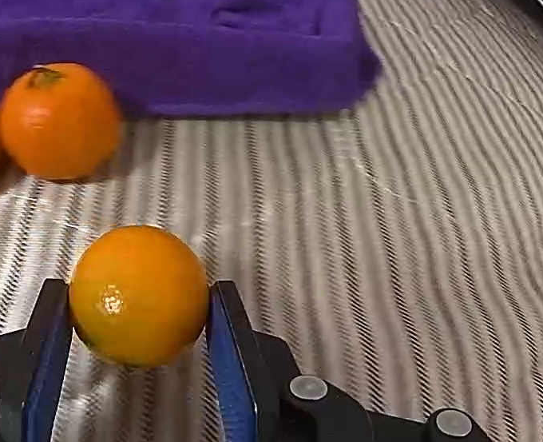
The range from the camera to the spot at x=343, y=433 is 2.9 inches.
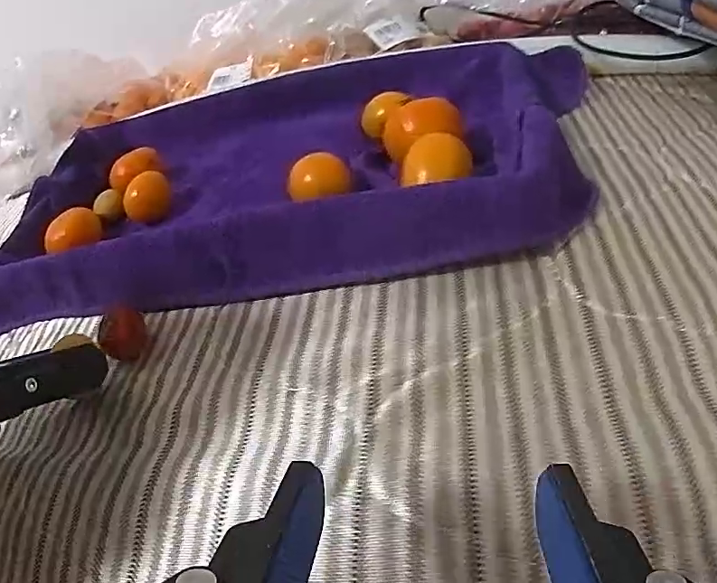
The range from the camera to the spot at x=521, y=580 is 5.0 inches.
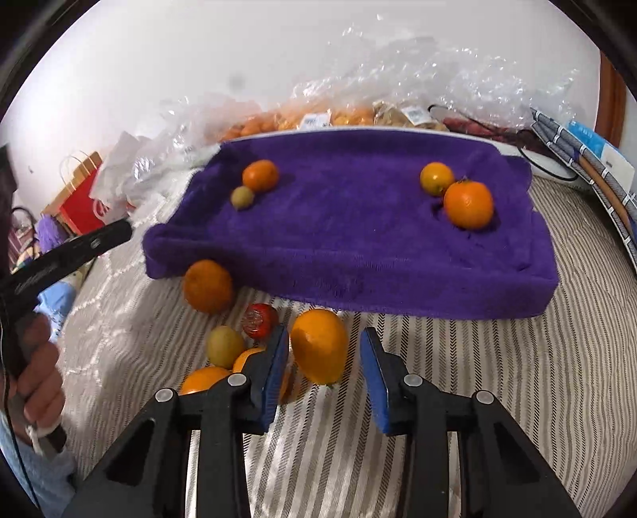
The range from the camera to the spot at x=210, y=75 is 14.0 inches.
